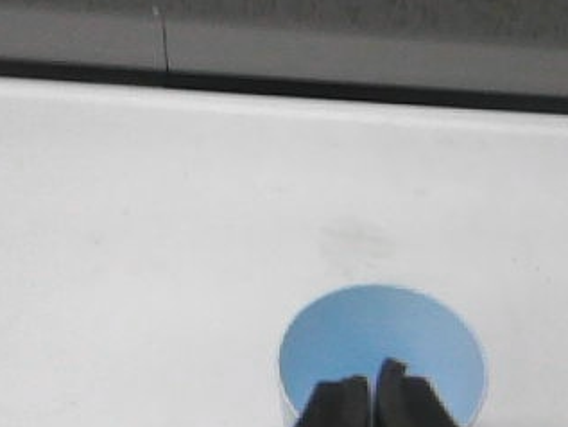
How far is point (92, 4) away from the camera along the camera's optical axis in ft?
1.723

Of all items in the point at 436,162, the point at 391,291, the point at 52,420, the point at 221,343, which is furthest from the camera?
the point at 436,162

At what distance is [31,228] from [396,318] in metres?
0.218

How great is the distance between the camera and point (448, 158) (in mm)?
519

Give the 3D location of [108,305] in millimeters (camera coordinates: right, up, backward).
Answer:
(-83, -44, -430)

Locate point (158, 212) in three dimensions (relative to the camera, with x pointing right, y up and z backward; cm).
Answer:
(-6.6, 0.0, -47.7)

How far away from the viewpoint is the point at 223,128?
534 millimetres

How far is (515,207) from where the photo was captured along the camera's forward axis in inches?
19.24

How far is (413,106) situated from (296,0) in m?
0.103

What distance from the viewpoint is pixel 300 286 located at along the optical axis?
0.442 m

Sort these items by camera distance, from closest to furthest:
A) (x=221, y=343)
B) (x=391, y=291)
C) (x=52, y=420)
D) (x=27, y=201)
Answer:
(x=391, y=291), (x=52, y=420), (x=221, y=343), (x=27, y=201)

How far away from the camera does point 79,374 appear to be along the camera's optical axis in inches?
15.78

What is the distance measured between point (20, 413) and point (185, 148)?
0.189m

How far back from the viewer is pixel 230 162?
20.08 inches

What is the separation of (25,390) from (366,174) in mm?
218

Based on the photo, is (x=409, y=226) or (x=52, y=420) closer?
(x=52, y=420)

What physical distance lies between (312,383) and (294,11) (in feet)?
0.857

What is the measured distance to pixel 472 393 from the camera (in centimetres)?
30.6

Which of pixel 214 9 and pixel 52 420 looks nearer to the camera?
pixel 52 420

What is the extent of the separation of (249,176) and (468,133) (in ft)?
0.462

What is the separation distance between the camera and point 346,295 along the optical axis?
336 millimetres

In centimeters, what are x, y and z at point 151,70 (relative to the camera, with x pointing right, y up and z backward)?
(-8.1, 8.8, -55.5)

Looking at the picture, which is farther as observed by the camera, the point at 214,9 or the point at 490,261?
the point at 214,9
